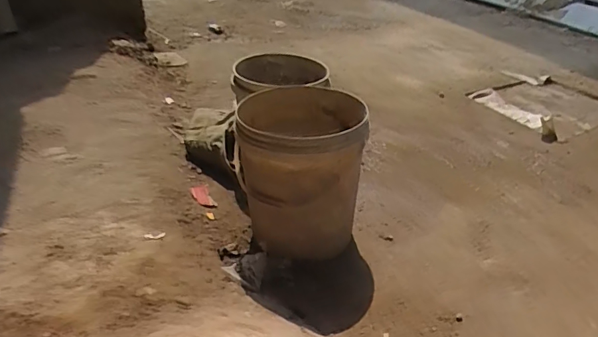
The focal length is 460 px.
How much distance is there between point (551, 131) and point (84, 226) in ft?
5.493

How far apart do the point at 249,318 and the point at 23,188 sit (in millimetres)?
721

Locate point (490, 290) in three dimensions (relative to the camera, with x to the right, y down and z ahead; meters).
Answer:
(0.451, 0.289, 1.091)

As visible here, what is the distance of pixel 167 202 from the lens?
1.342 metres

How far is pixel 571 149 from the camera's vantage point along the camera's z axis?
1700mm

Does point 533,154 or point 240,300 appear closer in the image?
point 240,300

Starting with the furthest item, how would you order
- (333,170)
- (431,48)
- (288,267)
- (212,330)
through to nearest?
1. (431,48)
2. (288,267)
3. (333,170)
4. (212,330)

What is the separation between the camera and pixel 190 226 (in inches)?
50.34

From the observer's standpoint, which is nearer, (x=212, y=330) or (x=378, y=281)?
(x=212, y=330)

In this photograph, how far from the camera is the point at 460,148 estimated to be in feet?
5.698

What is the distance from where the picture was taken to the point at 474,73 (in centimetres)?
234.2

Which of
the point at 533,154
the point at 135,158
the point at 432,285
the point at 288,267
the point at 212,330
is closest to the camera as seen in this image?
the point at 212,330

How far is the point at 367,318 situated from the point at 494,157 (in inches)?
36.42

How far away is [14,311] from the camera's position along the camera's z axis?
2.741 ft

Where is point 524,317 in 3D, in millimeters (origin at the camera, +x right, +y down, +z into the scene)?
(499, 330, 1024)

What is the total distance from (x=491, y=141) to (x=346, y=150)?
1.000 meters

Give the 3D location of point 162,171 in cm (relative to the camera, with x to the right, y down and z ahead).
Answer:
(-42.3, 0.9, 143.7)

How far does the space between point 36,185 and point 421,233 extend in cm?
105.8

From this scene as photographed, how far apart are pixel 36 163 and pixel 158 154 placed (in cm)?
35.0

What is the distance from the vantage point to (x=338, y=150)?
1004mm

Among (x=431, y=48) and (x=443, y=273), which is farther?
(x=431, y=48)

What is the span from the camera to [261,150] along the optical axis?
3.356 ft

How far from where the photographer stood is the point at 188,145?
1.592 metres
